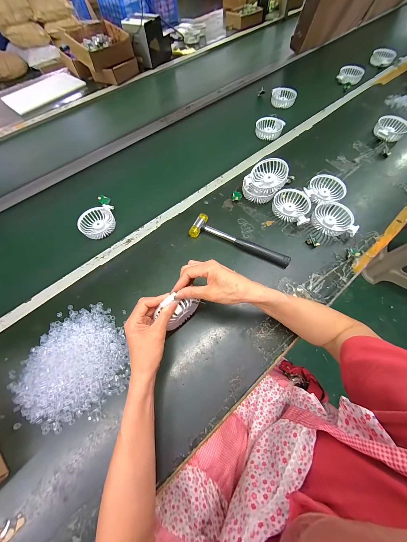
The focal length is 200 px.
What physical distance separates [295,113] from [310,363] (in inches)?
42.61

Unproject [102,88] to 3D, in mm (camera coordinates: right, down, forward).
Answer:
(-456, -828, 919)

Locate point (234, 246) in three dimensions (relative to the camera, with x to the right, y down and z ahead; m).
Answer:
(0.073, -0.058, 0.481)

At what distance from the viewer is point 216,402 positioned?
357 mm

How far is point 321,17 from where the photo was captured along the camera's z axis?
842 millimetres

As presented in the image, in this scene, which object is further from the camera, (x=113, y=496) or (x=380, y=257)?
(x=380, y=257)

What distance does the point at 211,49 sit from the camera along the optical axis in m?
1.097

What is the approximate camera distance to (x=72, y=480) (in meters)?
0.313

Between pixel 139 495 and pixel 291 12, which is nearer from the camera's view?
pixel 139 495

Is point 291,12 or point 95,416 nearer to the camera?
point 95,416

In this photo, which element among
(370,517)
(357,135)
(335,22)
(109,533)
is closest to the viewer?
(370,517)

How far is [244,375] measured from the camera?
37.3cm

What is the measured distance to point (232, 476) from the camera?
13.43 inches

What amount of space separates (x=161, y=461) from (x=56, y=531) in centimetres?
16.1

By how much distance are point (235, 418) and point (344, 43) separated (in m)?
1.848

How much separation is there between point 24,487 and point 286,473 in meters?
0.393

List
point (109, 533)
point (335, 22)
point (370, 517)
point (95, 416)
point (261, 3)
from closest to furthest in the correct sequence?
point (370, 517), point (109, 533), point (95, 416), point (335, 22), point (261, 3)

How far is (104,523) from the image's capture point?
0.816ft

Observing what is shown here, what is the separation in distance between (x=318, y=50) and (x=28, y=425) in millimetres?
1761

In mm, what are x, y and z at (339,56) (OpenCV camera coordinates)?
(745, -1181, 1117)

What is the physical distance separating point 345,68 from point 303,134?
1.646 ft

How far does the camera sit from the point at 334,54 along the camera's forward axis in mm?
1093

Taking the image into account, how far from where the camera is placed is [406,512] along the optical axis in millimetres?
149
